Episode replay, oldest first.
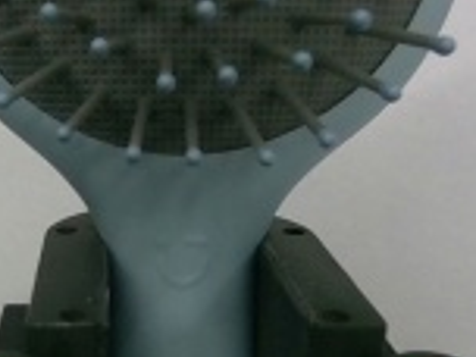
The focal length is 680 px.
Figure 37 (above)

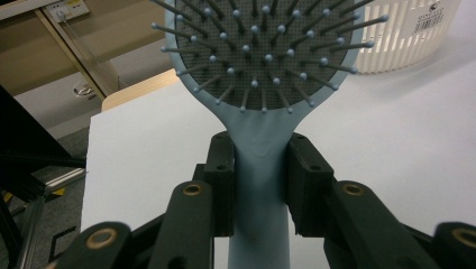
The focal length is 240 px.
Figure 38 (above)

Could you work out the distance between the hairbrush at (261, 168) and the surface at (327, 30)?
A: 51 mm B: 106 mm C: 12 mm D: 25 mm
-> A
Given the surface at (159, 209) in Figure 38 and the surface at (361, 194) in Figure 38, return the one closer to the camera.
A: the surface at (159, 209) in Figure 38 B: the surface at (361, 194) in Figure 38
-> B
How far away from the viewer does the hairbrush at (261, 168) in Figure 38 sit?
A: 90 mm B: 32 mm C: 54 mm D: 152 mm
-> A
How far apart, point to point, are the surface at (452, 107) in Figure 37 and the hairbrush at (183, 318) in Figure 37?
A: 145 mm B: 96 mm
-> A
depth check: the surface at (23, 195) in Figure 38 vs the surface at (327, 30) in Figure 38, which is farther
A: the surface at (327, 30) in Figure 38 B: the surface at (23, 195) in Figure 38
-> B
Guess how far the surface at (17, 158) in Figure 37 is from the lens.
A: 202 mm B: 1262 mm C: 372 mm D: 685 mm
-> A
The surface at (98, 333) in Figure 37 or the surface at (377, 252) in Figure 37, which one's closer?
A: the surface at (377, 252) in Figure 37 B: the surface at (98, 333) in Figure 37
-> B
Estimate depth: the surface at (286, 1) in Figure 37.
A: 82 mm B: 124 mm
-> A
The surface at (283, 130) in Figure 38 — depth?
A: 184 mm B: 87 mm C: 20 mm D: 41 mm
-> B
